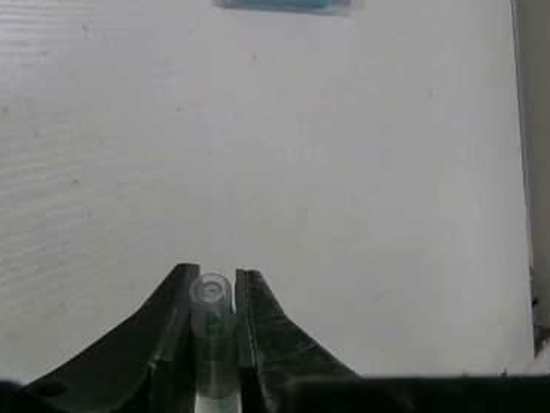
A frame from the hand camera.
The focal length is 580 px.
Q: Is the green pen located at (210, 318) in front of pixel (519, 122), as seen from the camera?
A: yes
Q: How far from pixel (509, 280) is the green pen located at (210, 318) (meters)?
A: 0.528m
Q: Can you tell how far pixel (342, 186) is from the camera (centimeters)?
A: 37.3cm
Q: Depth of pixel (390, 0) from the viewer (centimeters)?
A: 40.9cm
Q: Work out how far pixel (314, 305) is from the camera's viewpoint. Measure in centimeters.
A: 35.5cm
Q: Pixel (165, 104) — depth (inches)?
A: 10.5in
